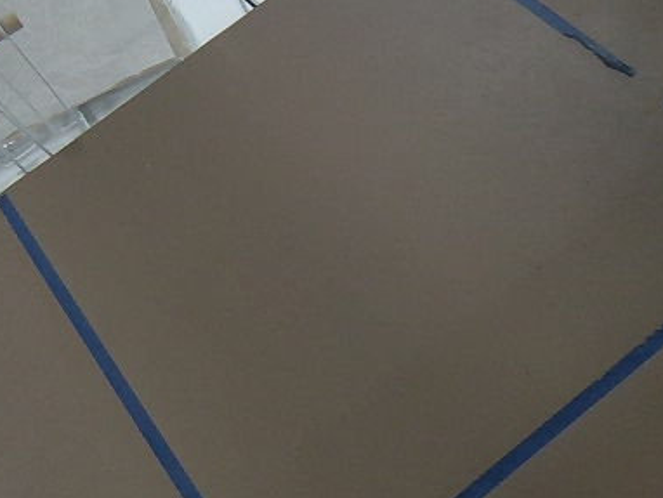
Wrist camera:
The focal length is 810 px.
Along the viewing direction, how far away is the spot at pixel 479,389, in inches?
19.2

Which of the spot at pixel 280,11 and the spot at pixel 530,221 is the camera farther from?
spot at pixel 280,11

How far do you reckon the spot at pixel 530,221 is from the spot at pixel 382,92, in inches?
5.9

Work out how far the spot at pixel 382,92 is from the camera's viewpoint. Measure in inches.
23.7

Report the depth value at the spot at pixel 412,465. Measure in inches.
18.7

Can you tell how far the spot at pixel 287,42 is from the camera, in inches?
25.3

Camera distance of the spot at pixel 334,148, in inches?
23.2

